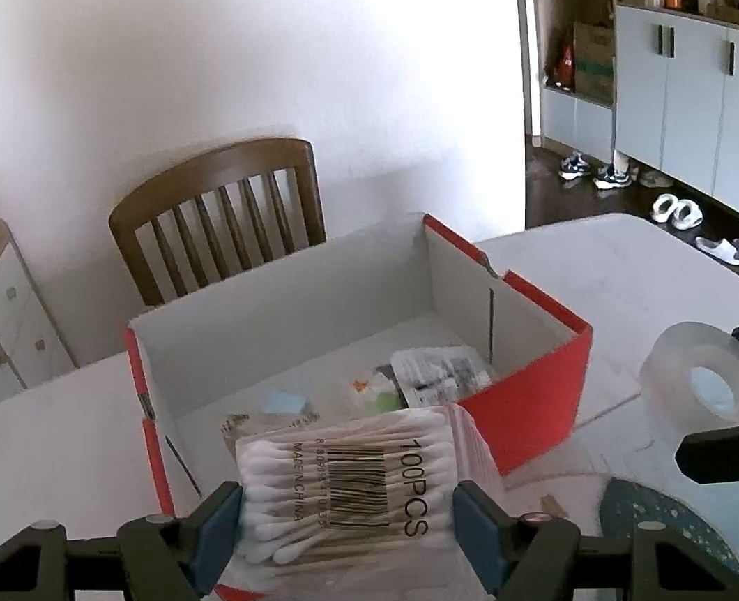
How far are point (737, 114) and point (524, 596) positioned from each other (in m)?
2.348

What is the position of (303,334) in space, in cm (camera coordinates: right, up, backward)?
(-5.9, -3.0, -46.9)

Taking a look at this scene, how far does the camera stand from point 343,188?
4.052ft

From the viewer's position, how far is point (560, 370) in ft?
1.030

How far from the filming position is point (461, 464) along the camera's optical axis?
15.8 cm

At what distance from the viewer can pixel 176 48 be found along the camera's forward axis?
932 mm

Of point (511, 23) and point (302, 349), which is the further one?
point (511, 23)

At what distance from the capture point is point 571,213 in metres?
2.326

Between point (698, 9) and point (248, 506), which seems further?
point (698, 9)

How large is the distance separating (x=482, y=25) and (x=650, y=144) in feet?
4.952

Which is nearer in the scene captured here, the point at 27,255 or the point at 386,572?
the point at 386,572

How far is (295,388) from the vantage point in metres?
0.460

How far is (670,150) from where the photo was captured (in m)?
2.094

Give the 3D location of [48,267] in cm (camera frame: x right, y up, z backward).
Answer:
(-73.0, 9.6, -103.5)

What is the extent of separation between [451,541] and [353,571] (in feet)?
0.096

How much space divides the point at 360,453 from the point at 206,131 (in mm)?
1040

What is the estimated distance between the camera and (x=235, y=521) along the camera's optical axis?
128 mm
